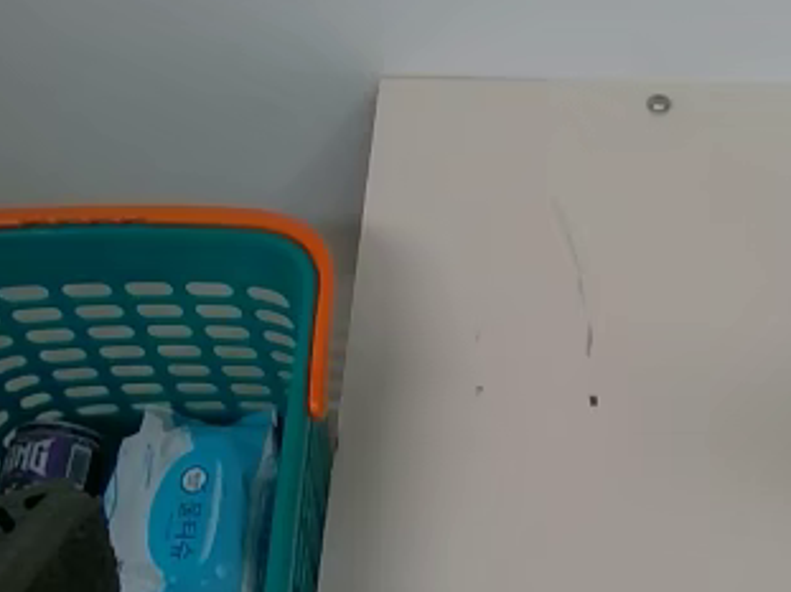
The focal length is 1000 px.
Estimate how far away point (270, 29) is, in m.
0.569
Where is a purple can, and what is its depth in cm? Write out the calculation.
Pixel: (47, 448)
Opposite edges: (6, 454), (100, 454)
Apparent span = 100 - 6 = 94 px
Physical span ≈ 5.3 cm
Depth = focal length * physical span / apparent span = 1000 * 5.3 / 94 = 56.4 cm
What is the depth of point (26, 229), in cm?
49.7
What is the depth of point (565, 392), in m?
0.503
